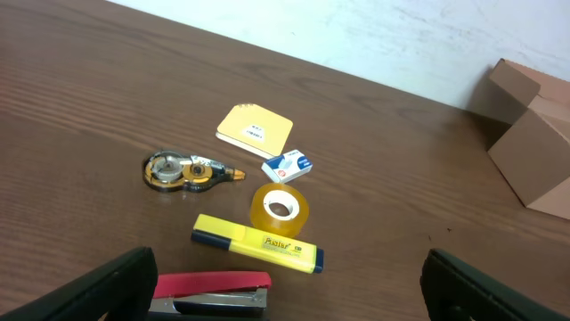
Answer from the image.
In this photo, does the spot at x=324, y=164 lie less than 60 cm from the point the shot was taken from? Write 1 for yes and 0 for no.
1

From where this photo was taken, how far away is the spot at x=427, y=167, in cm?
43.9 cm from the camera.

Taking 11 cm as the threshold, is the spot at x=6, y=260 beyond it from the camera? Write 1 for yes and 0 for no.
1

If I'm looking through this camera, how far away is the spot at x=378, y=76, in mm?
615 mm.

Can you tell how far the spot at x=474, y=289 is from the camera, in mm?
70 mm.

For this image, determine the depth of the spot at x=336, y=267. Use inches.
Roughly 10.6 in.

